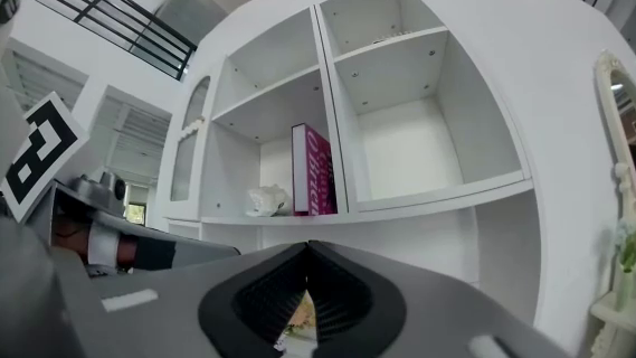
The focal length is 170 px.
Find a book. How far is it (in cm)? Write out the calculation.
Location: (314, 170)
Edge pixels: (311, 127), (315, 215)
Apparent size = √((315 - 311)² + (215 - 127)²) = 88 px
Actual size ≈ 16.0 cm
Depth = focal length × actual size / apparent size = 170 × 16.0 / 88 = 30.9 cm
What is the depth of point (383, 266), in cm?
6.3
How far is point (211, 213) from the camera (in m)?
0.437
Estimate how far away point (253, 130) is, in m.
0.581
